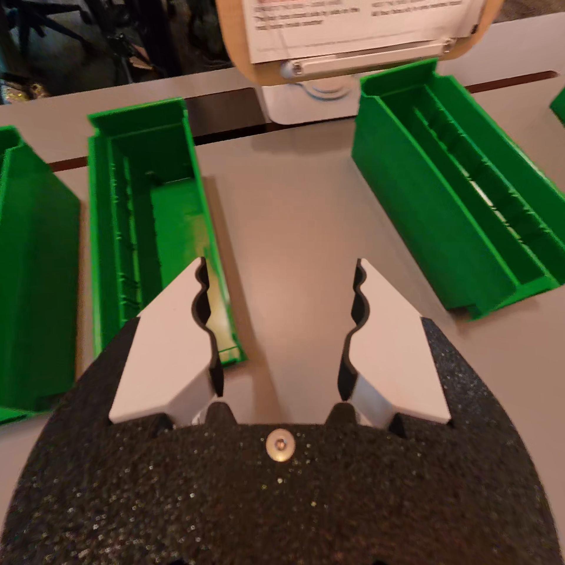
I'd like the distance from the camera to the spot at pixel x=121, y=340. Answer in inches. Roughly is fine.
3

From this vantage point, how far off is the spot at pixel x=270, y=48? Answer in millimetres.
269

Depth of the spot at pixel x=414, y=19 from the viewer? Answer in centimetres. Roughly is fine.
27

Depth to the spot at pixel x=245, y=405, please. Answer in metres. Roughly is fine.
0.26

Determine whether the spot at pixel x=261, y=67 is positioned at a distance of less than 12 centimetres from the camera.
no

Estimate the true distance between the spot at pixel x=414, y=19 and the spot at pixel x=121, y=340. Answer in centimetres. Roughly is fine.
43

